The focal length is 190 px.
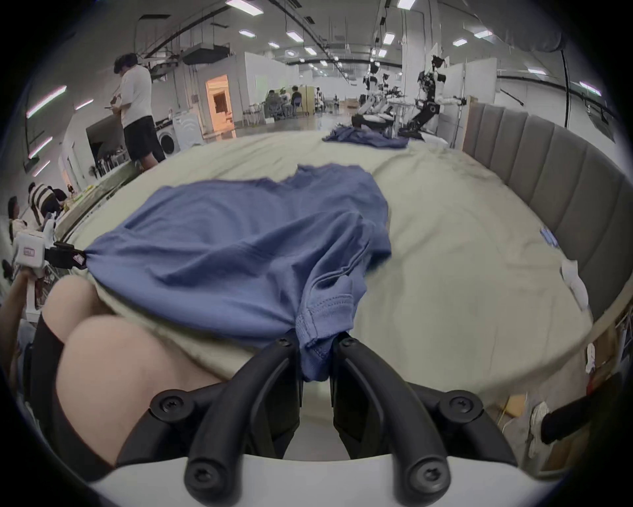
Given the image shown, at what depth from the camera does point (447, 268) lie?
0.211 m

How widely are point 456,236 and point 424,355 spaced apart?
0.702 feet

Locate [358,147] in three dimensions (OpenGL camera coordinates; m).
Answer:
(0.157, 0.400, -0.622)

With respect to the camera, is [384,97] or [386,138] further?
[384,97]

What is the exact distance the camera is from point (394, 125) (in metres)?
3.081

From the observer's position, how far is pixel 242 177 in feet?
1.401

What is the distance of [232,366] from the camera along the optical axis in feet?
0.450

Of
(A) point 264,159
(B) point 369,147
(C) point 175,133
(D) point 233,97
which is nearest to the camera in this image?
(A) point 264,159

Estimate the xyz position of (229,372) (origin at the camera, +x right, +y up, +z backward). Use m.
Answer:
(-0.076, -0.105, -0.133)

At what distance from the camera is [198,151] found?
2.787 feet

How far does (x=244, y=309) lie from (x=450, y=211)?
389mm

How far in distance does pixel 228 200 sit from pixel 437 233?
373 millimetres

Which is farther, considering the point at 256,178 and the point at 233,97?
the point at 233,97

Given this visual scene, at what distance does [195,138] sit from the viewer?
7.370ft

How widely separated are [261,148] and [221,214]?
521 mm

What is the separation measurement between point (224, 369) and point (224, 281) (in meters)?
0.089

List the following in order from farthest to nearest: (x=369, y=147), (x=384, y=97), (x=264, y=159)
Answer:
(x=384, y=97), (x=369, y=147), (x=264, y=159)

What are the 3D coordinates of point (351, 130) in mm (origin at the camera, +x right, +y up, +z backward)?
(151, 529, -688)

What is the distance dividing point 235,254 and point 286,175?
0.985 ft

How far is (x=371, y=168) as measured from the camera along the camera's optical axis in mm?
450

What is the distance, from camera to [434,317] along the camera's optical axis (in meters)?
0.169

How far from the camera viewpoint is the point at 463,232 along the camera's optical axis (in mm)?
262

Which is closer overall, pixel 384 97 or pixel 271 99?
pixel 384 97
